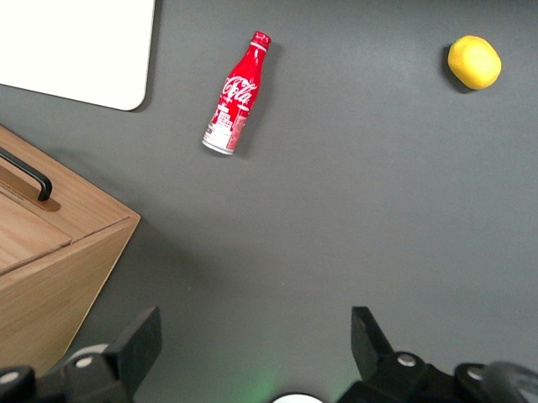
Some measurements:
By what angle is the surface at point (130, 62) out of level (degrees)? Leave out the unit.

1

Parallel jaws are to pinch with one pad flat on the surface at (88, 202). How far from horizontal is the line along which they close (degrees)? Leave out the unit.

2

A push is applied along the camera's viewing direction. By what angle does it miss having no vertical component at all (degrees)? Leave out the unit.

76

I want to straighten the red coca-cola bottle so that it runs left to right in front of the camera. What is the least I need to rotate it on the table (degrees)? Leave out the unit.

65

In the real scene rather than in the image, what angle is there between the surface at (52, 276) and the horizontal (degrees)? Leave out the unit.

89

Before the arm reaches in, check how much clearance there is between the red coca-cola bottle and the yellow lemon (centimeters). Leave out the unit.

25.6

